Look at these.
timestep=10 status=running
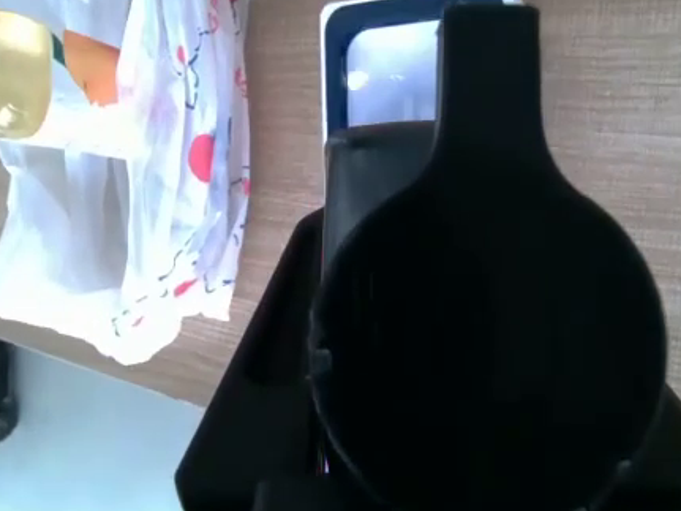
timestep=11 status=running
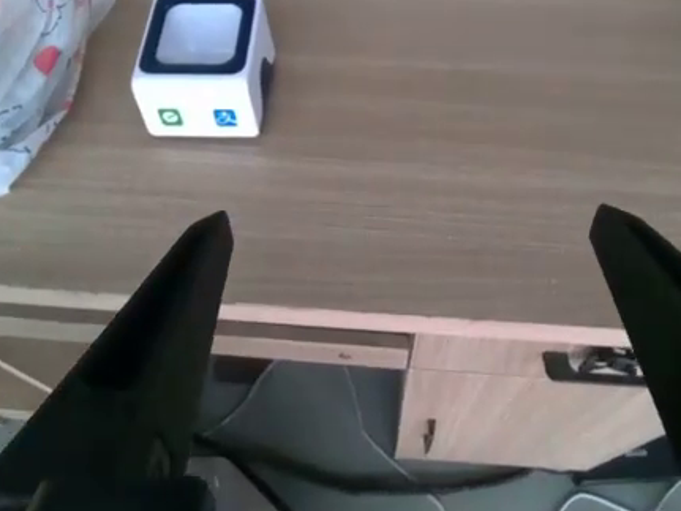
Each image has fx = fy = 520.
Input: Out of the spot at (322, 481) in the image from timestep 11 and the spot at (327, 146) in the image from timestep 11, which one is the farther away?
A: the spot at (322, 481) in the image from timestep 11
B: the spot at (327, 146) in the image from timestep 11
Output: A
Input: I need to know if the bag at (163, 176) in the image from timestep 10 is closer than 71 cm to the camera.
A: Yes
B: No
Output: A
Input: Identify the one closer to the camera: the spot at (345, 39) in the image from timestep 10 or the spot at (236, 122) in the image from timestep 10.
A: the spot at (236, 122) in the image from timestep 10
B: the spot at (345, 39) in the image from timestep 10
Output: B
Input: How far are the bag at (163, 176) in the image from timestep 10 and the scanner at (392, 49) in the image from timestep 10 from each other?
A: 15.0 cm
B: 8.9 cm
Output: A
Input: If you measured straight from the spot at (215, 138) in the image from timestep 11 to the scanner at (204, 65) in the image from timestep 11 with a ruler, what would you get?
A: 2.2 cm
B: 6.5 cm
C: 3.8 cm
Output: B
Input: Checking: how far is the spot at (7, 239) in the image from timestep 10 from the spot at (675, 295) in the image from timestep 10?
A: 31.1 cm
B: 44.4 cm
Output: B
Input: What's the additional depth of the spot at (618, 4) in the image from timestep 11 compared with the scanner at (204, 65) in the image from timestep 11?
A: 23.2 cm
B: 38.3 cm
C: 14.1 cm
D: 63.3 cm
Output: C
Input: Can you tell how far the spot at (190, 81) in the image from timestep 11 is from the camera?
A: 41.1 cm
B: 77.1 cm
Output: A
